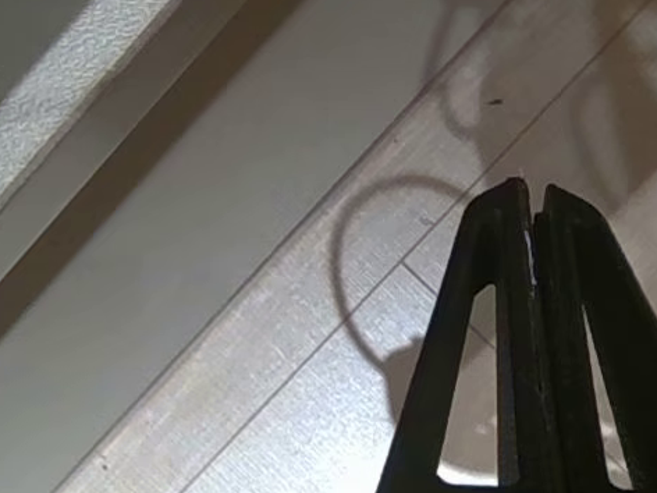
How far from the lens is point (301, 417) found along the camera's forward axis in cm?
55.9

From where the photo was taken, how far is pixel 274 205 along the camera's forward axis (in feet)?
1.53

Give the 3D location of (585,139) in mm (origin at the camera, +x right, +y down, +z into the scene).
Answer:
(149, -62, 511)

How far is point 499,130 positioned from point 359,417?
7.57 inches

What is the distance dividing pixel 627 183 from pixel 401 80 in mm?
158

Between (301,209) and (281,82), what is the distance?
6.3cm

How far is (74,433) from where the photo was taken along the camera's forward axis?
1.642 feet

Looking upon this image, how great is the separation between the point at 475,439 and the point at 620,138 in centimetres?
19.9

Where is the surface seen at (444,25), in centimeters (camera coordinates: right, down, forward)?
(5.7, -10.8, 43.9)

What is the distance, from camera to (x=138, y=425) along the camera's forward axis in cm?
57.5

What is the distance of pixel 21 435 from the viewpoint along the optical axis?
505 mm

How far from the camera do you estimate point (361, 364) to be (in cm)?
55.0

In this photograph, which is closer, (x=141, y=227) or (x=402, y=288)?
(x=141, y=227)

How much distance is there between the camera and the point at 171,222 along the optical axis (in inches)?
18.69

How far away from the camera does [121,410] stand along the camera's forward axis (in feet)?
1.62

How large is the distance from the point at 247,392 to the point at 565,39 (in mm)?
282

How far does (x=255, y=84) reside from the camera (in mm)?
458

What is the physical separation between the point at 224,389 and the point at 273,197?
0.15 metres

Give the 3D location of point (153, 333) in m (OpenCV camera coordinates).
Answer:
(-0.089, 0.045, 0.485)
